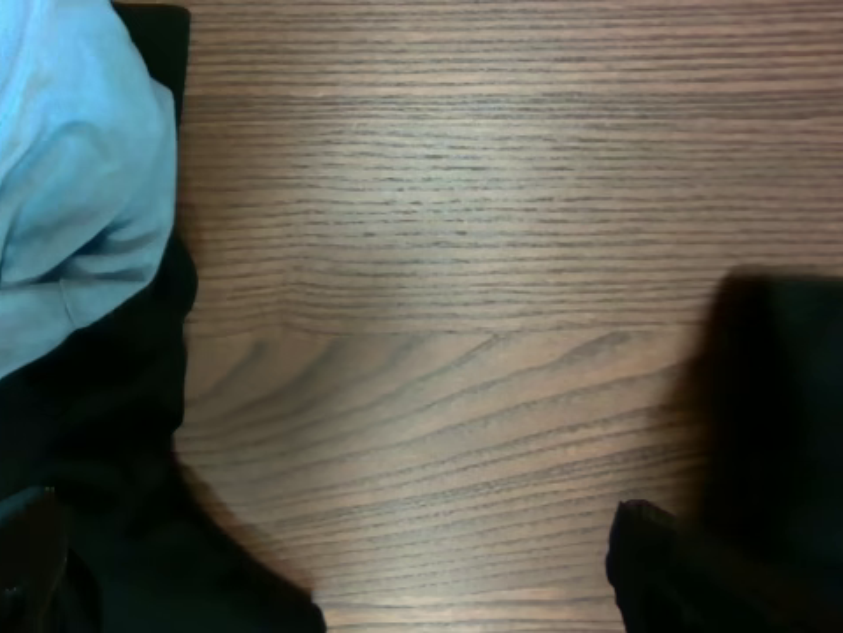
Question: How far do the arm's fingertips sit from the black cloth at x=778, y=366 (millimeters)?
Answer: 228 mm

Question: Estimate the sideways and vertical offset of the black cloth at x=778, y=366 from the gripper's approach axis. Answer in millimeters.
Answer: right by 181 mm / down by 48 mm

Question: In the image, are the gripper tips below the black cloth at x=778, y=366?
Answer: yes

